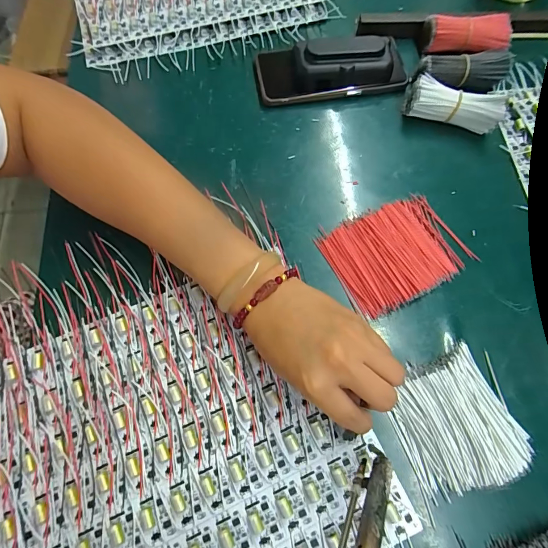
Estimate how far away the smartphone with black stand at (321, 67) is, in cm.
39.3
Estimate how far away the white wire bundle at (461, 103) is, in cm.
37.2
